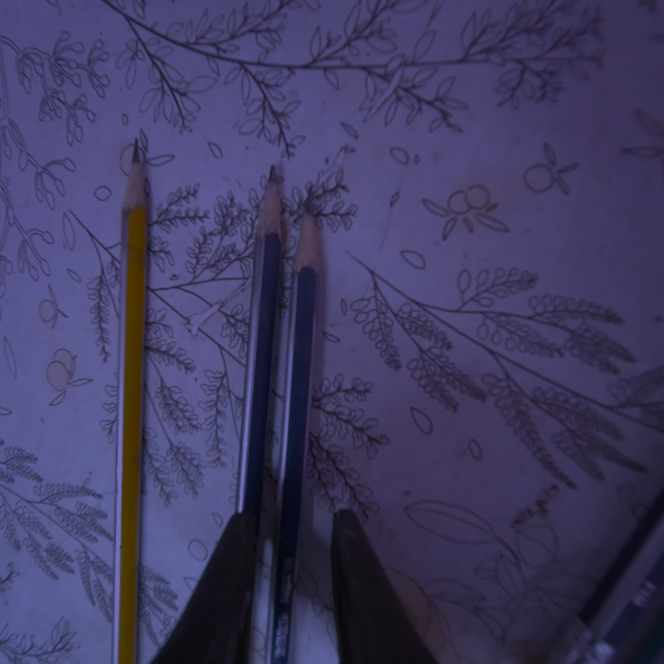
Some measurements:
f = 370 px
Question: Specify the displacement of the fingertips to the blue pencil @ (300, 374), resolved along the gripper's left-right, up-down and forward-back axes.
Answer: 2 mm right, 34 mm up and 19 mm forward, gripper frame.

